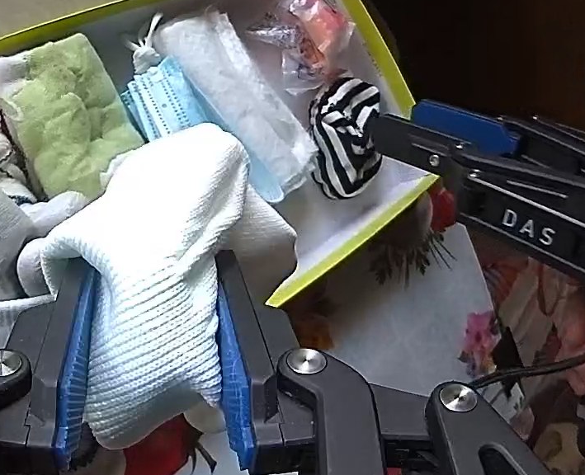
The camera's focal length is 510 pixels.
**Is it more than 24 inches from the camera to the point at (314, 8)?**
no

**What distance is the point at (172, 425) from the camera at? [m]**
Looks like 0.233 metres.

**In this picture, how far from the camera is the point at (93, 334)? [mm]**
Its depth is about 96 millimetres.

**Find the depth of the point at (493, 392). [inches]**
Estimated at 14.9 inches.

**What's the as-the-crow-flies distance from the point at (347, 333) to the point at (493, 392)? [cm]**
Roughly 17.3 centimetres.

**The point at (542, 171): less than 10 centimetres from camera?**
no

